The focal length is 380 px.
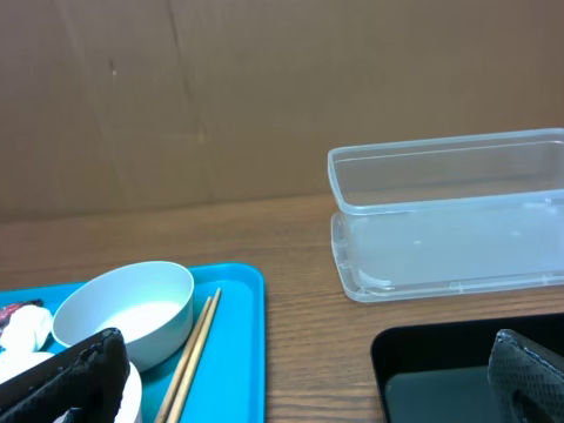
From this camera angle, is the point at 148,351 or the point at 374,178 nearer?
the point at 148,351

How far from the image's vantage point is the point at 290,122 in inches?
23.46

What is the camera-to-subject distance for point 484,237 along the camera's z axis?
366 mm

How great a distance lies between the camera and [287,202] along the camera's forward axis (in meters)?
0.630

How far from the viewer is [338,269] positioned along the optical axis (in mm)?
430

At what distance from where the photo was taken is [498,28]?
52.2cm

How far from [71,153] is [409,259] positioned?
54.8cm

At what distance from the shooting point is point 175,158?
62.7 cm

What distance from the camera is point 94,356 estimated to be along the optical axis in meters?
0.085

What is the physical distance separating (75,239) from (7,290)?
0.126 metres

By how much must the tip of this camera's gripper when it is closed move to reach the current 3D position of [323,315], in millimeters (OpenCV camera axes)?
(36, 68, 281)

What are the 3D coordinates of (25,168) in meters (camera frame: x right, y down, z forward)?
(-0.418, -0.070, 0.646)

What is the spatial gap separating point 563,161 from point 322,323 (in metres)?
0.385

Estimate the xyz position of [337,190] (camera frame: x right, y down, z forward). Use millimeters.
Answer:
(56, -20, 377)

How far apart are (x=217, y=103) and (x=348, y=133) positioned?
207 mm

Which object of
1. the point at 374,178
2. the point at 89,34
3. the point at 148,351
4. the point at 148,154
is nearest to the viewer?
the point at 148,351

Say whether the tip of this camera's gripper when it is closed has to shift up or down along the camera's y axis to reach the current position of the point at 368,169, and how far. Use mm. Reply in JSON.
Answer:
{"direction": "up", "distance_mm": 89}

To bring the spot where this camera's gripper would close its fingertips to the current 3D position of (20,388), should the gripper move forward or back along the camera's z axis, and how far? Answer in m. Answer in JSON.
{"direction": "back", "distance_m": 0.028}

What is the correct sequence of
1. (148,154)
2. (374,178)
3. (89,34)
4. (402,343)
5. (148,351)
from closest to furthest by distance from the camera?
1. (402,343)
2. (148,351)
3. (374,178)
4. (89,34)
5. (148,154)

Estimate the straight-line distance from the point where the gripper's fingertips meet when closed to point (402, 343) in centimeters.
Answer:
22.7

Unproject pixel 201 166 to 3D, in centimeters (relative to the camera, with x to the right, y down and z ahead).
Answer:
(-13.0, -7.4, 63.3)

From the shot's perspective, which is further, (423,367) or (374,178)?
(374,178)

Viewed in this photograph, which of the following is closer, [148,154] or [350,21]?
[350,21]

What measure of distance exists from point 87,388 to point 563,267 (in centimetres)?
45.3

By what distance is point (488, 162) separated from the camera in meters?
0.487

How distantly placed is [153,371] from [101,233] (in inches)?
13.31

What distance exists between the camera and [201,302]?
41.2cm
